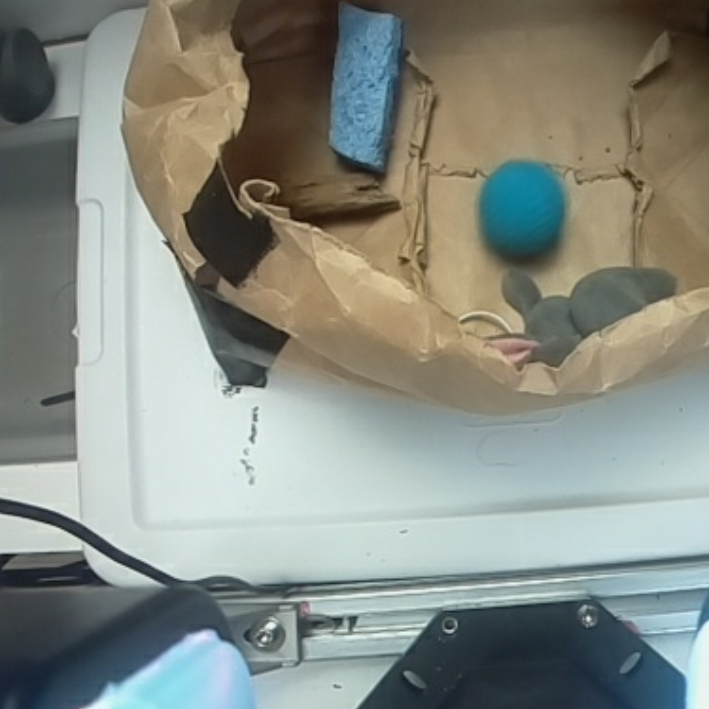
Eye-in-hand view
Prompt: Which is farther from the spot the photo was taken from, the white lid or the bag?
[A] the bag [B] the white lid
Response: B

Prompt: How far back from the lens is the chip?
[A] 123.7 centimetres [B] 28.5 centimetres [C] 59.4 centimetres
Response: B

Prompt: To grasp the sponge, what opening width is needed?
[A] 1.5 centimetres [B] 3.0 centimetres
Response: B

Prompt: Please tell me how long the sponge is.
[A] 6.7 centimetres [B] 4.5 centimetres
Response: A

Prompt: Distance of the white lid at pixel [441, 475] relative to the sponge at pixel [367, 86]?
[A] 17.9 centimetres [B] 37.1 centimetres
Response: A

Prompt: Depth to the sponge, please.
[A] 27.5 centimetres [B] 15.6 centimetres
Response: A

